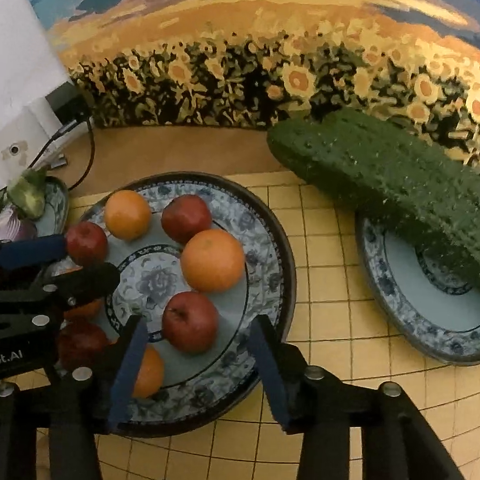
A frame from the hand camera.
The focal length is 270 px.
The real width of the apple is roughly 28 mm.
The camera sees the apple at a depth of 123 mm.
